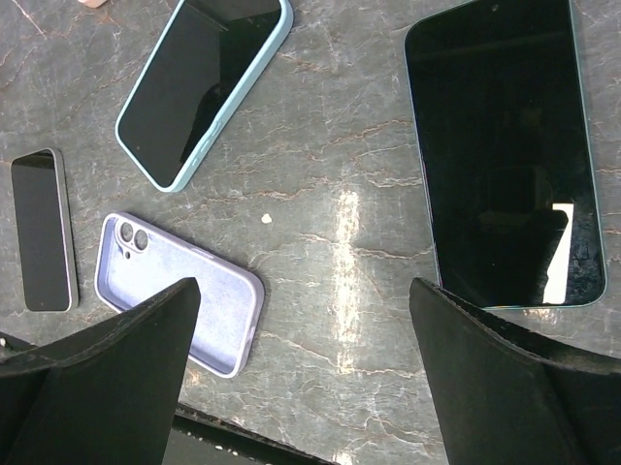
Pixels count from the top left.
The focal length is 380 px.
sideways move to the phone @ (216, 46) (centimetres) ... 5.4 to the left
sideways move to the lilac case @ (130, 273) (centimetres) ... 14.0 to the left
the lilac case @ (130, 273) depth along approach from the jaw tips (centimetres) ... 9.2
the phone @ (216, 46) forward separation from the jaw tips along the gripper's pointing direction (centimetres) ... 16.3
